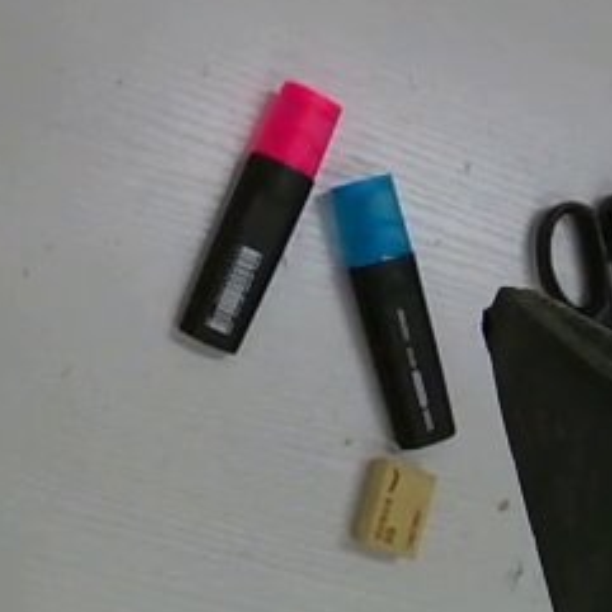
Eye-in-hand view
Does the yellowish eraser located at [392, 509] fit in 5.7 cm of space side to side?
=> Yes
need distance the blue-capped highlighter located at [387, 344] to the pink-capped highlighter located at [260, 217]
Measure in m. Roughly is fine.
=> Approx. 0.07 m
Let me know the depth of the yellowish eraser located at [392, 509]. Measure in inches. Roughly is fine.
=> Approx. 14 in
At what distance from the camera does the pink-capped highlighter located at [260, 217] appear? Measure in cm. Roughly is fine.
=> Approx. 37 cm
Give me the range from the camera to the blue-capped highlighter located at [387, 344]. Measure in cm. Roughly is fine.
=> Approx. 38 cm
